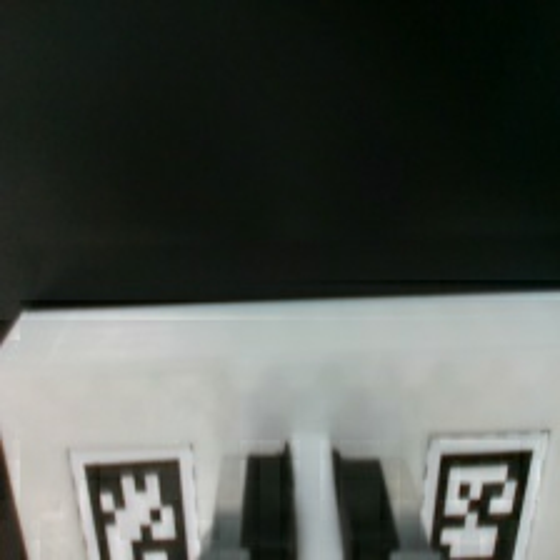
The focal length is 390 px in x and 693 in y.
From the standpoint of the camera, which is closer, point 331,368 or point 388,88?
point 388,88

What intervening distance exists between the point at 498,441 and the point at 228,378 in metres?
0.074

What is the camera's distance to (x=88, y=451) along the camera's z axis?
0.344 ft

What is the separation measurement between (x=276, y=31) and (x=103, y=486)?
0.082 metres

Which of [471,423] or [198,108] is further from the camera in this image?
[471,423]

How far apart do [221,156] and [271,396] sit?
39 millimetres

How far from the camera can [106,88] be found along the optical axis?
3.07 inches

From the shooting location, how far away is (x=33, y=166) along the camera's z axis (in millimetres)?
81

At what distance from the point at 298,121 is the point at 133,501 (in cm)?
7.5

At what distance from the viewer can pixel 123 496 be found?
0.356 feet

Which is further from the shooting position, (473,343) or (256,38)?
(473,343)

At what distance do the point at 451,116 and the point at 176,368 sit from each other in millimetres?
72

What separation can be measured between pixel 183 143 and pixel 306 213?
2.7cm

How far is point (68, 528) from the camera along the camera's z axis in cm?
11.0

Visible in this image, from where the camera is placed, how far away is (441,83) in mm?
79

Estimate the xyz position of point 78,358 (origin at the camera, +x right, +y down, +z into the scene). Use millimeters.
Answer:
(-51, 12, 99)

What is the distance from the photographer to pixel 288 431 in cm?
10.5

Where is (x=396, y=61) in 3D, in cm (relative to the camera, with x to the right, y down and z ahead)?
(2.2, -2.3, 7.7)

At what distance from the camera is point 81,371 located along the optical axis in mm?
99

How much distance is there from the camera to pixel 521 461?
0.109 m

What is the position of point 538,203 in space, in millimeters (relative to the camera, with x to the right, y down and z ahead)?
(55, -9, 86)
